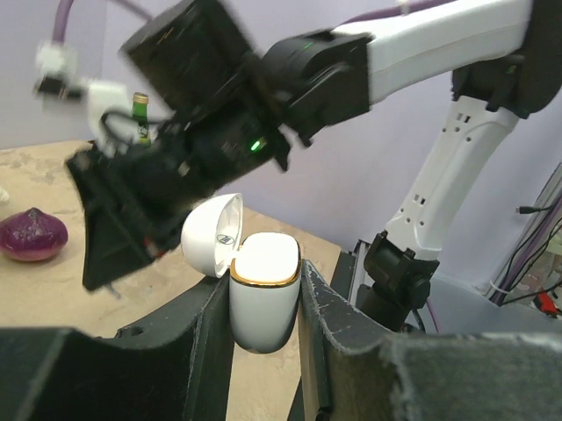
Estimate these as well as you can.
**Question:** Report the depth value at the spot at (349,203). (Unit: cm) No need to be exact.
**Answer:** 76 cm

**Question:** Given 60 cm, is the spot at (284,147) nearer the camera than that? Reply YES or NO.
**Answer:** YES

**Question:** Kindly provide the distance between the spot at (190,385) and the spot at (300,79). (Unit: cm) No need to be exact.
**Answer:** 21 cm

